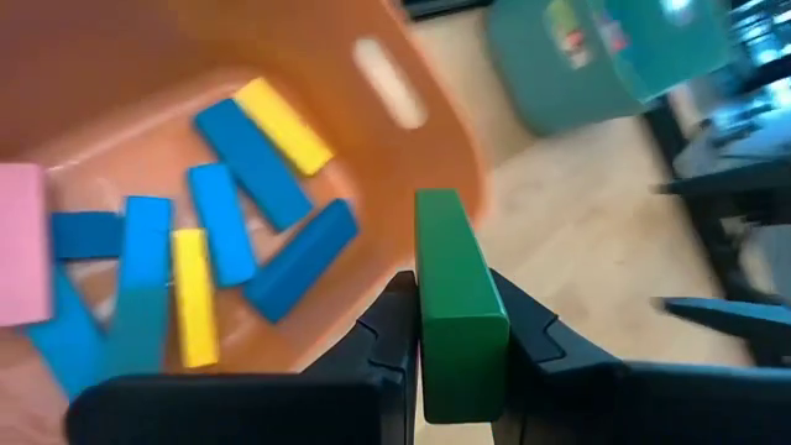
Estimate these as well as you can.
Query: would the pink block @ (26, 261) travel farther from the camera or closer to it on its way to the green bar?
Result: closer
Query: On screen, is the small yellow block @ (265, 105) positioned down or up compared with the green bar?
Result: up
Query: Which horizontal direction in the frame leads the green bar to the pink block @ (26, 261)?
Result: left
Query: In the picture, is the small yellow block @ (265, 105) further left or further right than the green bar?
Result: left
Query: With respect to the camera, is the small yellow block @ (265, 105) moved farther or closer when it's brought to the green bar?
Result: closer
